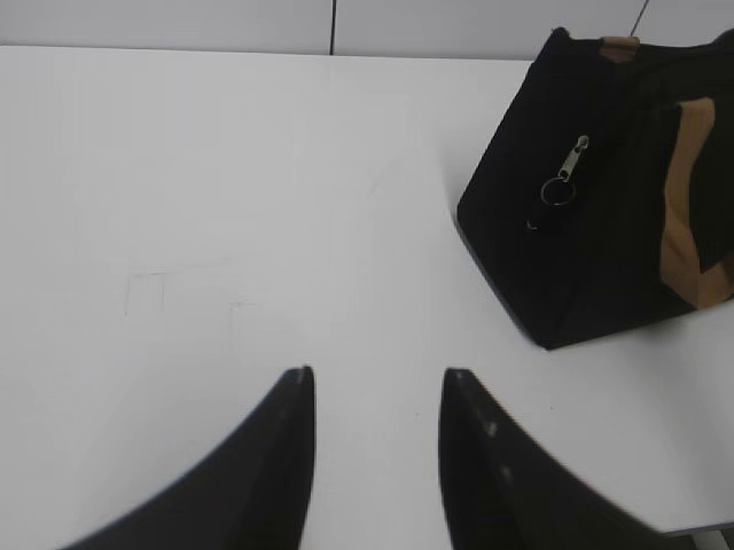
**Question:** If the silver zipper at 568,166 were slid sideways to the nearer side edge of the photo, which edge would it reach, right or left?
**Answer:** right

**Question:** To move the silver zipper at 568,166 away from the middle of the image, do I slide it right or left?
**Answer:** right

